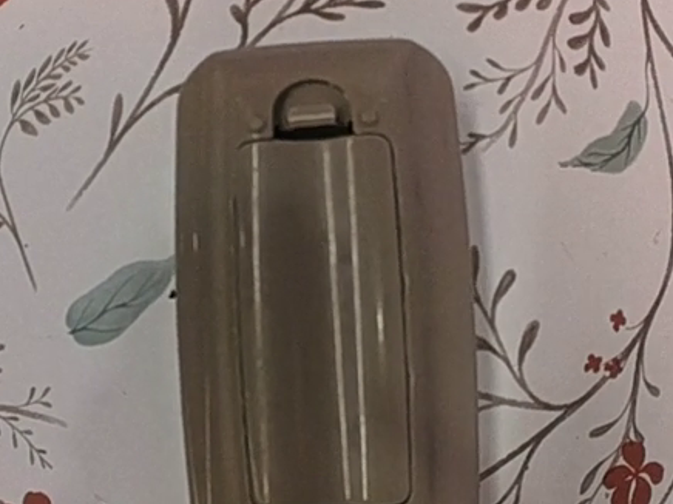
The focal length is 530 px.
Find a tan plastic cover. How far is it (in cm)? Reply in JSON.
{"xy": [324, 247], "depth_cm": 7.5}
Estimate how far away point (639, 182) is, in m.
0.098
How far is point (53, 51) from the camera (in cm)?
10.3
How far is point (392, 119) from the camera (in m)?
0.078
